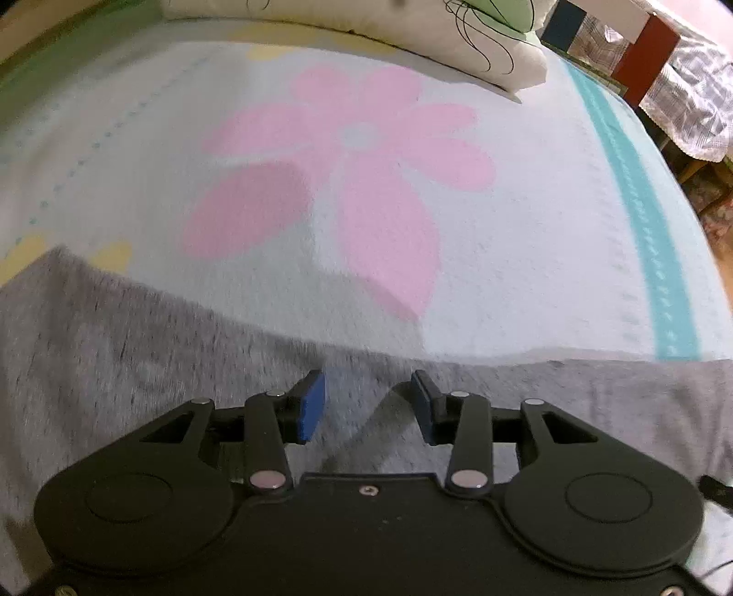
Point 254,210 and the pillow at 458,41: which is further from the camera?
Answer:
The pillow at 458,41.
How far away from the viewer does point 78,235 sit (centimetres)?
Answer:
16.4cm.
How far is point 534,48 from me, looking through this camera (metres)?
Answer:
0.337m.
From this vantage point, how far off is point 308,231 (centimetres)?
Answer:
20.7cm.
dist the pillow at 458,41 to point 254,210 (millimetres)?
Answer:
386mm.
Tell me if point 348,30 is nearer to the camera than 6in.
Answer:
No.
